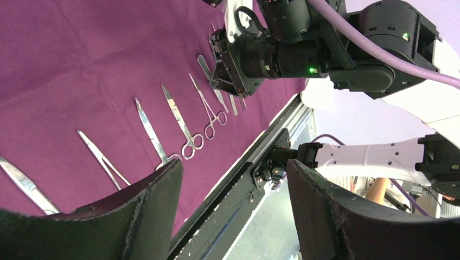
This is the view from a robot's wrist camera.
Do I correct left or right to get aligned with the instrument at 190,138?
=> Left.
Would you say the tweezers at 19,179 is less than 30 centimetres from the gripper's fingertips?
=> Yes.
Distance from the jaw tips to the instrument at 190,138 along the approach axis? Spell it out.
=> Seventeen centimetres.
